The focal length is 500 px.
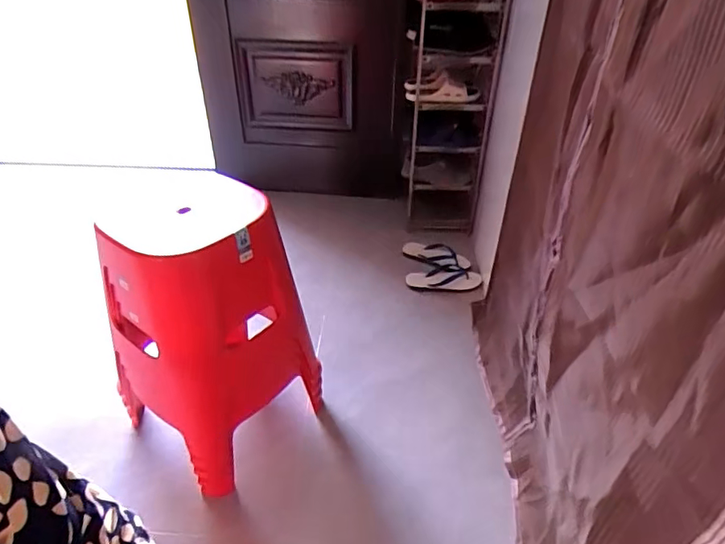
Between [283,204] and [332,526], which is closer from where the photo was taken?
[332,526]

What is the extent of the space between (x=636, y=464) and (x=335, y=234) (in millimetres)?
1398

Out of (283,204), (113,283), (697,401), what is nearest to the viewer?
(697,401)

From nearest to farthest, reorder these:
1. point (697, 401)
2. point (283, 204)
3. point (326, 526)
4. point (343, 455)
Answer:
point (697, 401)
point (326, 526)
point (343, 455)
point (283, 204)

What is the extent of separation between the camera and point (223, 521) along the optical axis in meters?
1.066

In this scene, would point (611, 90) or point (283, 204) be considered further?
point (283, 204)

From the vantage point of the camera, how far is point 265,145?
6.968 ft

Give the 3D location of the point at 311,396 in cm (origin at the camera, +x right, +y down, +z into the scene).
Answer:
(-12.8, 31.0, 124.9)

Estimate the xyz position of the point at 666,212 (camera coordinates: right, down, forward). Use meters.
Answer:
(0.339, -0.067, 0.558)

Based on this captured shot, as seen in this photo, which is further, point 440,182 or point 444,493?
point 440,182

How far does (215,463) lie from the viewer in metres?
1.010

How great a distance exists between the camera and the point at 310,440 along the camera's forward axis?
1.228 meters

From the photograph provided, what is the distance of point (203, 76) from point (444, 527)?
5.853 ft

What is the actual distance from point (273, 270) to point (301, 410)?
1.523ft

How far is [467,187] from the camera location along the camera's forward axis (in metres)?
1.878

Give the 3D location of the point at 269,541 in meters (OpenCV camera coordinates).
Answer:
(-0.192, 0.556, 1.033)

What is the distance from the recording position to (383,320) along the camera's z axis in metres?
1.729

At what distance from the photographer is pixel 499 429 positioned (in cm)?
121.5

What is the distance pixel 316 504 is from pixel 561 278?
71.6 centimetres

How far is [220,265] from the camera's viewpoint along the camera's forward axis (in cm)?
86.3

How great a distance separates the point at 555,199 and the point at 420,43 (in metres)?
0.947

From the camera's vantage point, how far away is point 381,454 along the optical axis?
1.213m

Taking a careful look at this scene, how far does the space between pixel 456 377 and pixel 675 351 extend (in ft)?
2.705
